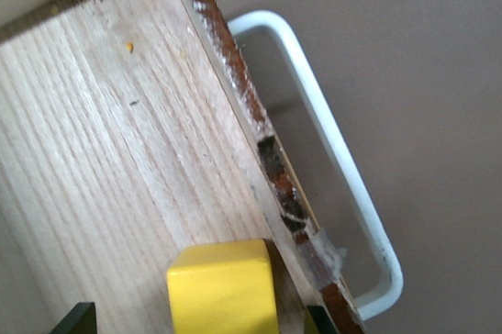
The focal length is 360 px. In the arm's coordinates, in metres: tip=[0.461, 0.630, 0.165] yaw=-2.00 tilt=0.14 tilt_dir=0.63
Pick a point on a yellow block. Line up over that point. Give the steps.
Yellow block: at (219, 283)
Spot straight below the gripper: (204, 312)
Offset right in the image ≈ 0.007 m
Offset up in the image ≈ 0.013 m
Image right, in the arm's axes = (cos(yaw), sin(yaw)) = (cos(-2.00), sin(-2.00)) = (-0.416, -0.909)
Image up, in the arm's axes = (-sin(yaw), cos(yaw)) = (0.909, -0.416)
Move = offset right × image right + offset up × image up = 0.007 × (-0.416, -0.909) + 0.013 × (0.909, -0.416) = (0.009, -0.012) m
Goal = tip + move = (0.461, 0.630) + (0.009, -0.012) = (0.470, 0.618) m
Length of the move = √(0.009² + (-0.012)²) = 0.015 m
Lined up to begin with (within 0.02 m)? 0.015 < 0.02, so yes
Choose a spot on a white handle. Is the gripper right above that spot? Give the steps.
White handle: at (373, 303)
Spot straight below the gripper: (204, 312)
Offset right in the image ≈ 0.083 m
Offset up in the image ≈ -0.004 m
Image right, in the arm's axes = (cos(yaw), sin(yaw)) = (cos(-2.00), sin(-2.00)) = (-0.416, -0.909)
Image up, in the arm's axes = (-sin(yaw), cos(yaw)) = (0.909, -0.416)
Move = offset right × image right + offset up × image up = 0.083 × (-0.416, -0.909) + (-0.004) × (0.909, -0.416) = (-0.038, -0.074) m
Goal = tip + move = (0.461, 0.630) + (-0.038, -0.074) = (0.423, 0.556) m
Length of the move = √((-0.038)² + (-0.074)²) = 0.083 m
Lined up (within 0.02 m)? 0.083 ≥ 0.02, so no
